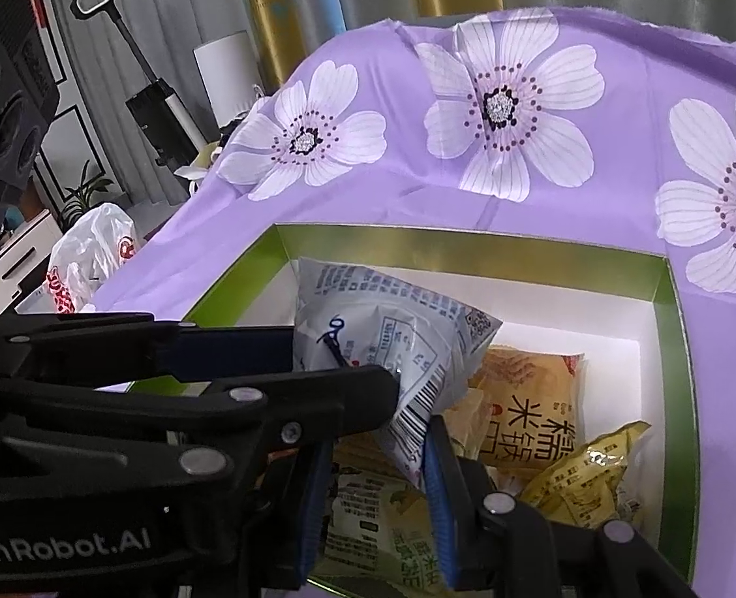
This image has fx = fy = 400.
Which one's nearer, the green-printed packet at <378, 525> or the orange packet at <534, 394>? green-printed packet
More than 0.2 m between the camera and point <599, 126>? yep
Depth estimate for the yellow packet at <593, 474>, please. In m, please. 0.127
How far does point <342, 471> lie from the point of view of this shot? In m, please. 0.155
Between point <58, 162> and the box at <671, 394>, which is at greater depth? point <58, 162>
From the viewpoint of this shot, is point <606, 247> under 0.08 m away? nope
